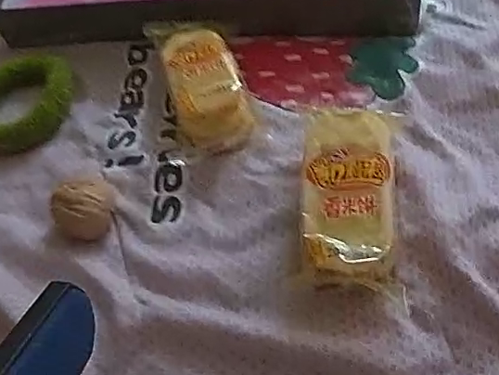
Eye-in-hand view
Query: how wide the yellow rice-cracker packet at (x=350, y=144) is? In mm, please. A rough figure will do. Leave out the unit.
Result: 40
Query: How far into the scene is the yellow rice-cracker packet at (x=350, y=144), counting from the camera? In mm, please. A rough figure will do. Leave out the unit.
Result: 255
